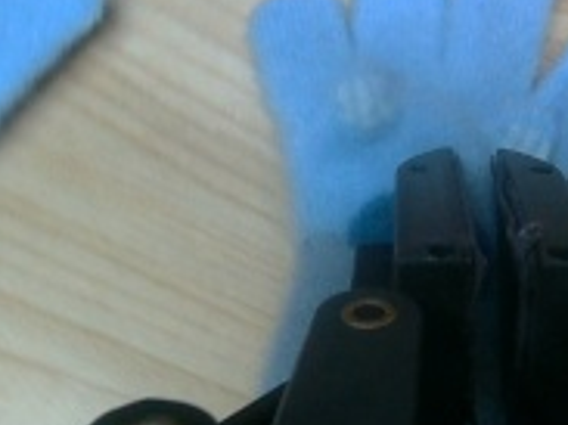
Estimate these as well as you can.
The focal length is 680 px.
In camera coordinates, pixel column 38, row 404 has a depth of 11.7 cm.
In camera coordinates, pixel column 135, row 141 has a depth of 13.2 cm.
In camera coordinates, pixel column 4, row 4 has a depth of 13.7 cm.
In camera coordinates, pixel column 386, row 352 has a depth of 6.6 cm.
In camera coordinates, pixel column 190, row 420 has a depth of 6.4 cm.
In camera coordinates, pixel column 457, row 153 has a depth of 9.6 cm.
